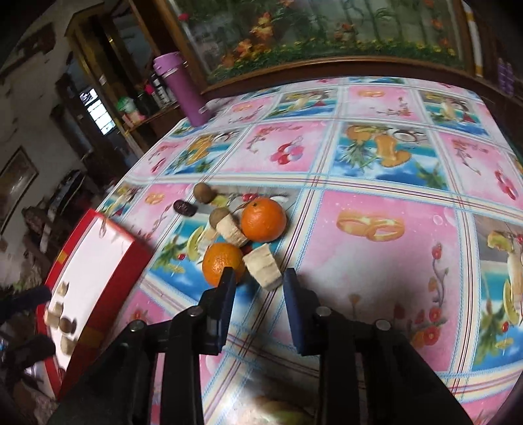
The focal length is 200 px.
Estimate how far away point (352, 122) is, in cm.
23.5
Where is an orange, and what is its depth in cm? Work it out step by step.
Pixel: (264, 219)
Endpoints: (242, 212), (284, 229)
Span in the image = √((284 − 242)² + (229 − 212)²) = 45 px
True span ≈ 3.2 cm
Depth = focal length × true span ÷ span in the image = 200 × 3.2 ÷ 45 = 14.2 cm
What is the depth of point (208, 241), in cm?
18.1
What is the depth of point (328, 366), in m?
0.05
